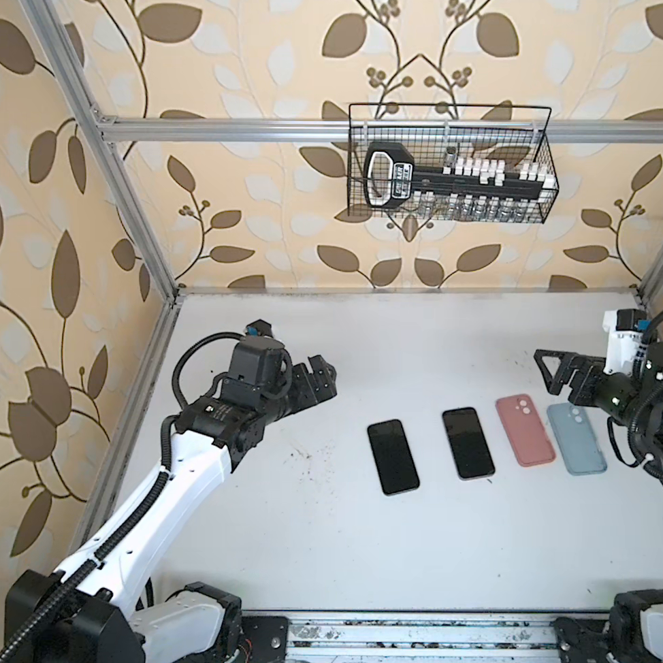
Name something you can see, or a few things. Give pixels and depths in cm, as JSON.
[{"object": "phone in pink case", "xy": [472, 457], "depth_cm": 94.7}, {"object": "aluminium cage frame", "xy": [107, 133], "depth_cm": 93.8}, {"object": "back wire basket", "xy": [442, 161], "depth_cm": 82.2}, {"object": "aluminium front rail", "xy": [339, 660], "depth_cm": 74.1}, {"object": "black white tool in basket", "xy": [391, 178], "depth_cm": 85.2}]
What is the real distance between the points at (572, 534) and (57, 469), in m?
0.919
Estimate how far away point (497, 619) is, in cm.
78.2
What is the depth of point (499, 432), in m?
0.986
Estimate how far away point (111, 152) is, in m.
0.975
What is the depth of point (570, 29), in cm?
81.4
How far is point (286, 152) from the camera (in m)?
0.986
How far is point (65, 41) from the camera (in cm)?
83.2
